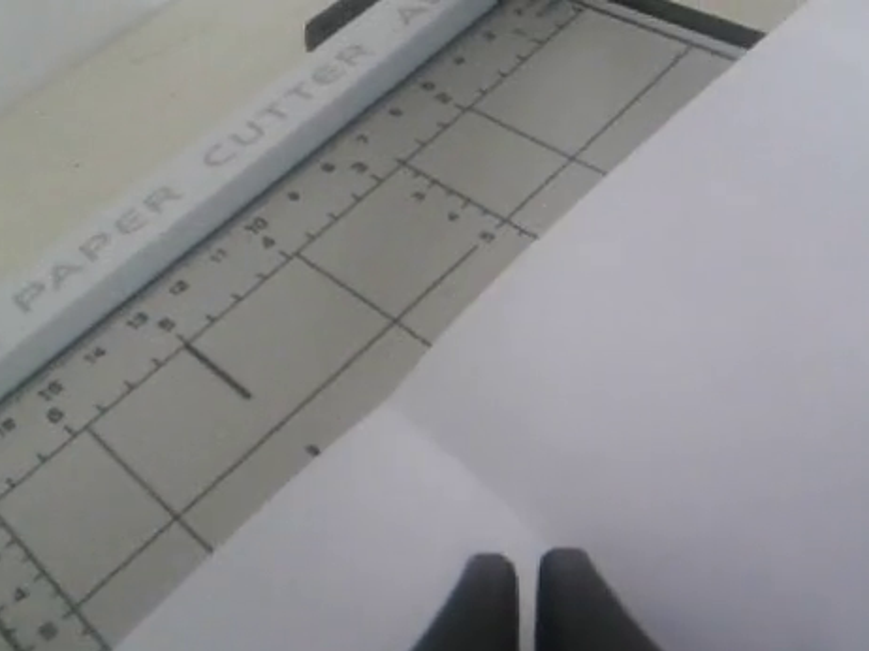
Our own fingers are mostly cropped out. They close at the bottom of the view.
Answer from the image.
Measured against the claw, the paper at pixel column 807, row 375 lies right.
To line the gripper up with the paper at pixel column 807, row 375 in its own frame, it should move 4.7 cm right and 2.3 cm up.
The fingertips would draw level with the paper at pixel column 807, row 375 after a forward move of 3.4 cm.
